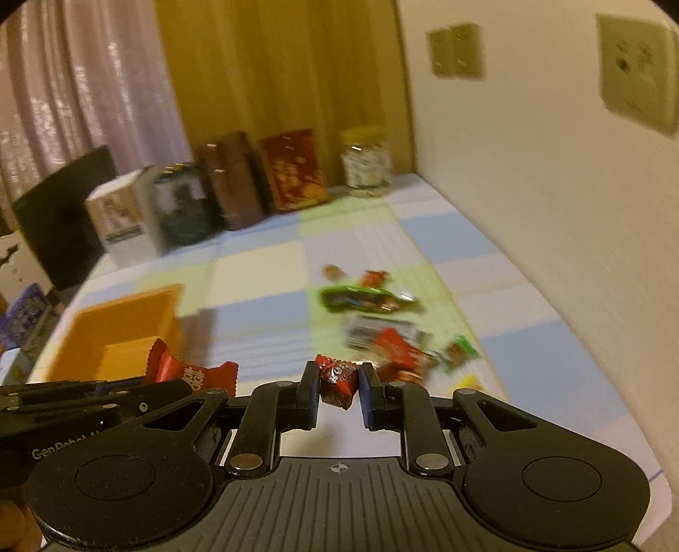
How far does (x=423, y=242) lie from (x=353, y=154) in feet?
0.810

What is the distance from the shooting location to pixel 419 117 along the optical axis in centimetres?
60.5

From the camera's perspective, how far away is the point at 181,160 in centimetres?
136.2

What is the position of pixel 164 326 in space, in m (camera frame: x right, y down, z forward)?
(-0.205, 0.039, 0.336)

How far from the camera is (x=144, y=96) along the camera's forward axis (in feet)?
3.627

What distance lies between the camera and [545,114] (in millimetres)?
251

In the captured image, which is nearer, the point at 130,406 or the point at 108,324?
the point at 130,406

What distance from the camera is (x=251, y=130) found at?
606mm

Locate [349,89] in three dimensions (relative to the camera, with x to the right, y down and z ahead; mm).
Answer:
(25, -441, 583)

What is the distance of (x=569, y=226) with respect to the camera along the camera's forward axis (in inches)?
10.82

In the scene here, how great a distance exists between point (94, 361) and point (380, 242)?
0.499m

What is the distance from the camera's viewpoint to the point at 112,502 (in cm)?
3.6

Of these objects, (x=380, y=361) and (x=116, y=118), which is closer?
(x=380, y=361)

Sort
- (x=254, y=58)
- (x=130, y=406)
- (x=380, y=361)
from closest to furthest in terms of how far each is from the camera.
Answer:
1. (x=130, y=406)
2. (x=380, y=361)
3. (x=254, y=58)

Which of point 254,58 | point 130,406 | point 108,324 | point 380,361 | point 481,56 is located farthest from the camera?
point 254,58

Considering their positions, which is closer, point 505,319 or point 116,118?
point 505,319

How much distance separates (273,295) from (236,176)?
0.953 ft

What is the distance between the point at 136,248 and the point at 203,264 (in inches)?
7.56

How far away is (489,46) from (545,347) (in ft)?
1.260

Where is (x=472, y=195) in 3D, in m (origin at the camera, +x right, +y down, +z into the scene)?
(0.230, -0.167, 0.488)

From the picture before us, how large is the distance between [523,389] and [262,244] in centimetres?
47.9

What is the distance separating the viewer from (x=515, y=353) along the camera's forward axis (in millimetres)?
295

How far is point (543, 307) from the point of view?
33.2 cm
